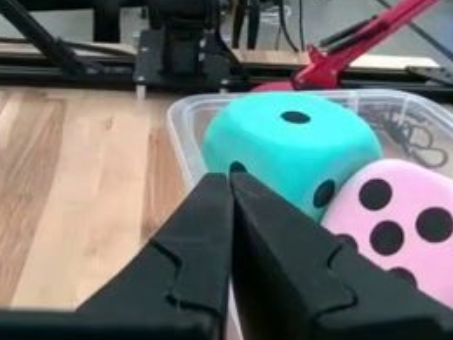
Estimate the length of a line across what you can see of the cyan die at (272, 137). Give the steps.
Real span ≈ 8.1 cm
Opposite edges: (220, 113), (353, 174)
Span in pixels = √((353 − 220)² + (174 − 113)²) = 146 px
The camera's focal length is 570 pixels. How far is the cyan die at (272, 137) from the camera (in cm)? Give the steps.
Distance from the camera = focal length × real span / span in pixels = 570 × 8.1 / 146 = 31.6 cm
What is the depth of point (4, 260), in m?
0.443
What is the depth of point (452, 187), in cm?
26.9
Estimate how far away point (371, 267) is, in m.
0.069
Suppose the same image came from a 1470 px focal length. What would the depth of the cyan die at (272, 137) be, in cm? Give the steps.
Distance from the camera = focal length × real span / span in pixels = 1470 × 8.1 / 146 = 81.6 cm
